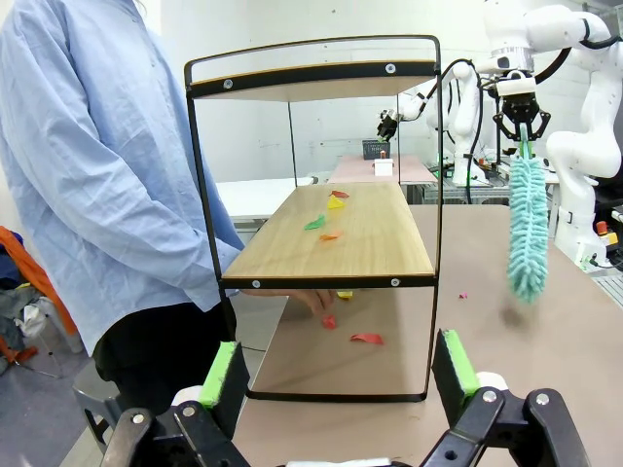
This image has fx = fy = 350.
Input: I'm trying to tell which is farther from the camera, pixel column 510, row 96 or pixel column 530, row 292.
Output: pixel column 510, row 96
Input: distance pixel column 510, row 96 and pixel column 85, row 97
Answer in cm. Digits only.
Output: 68.0
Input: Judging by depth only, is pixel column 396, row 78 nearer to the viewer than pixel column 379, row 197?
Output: Yes
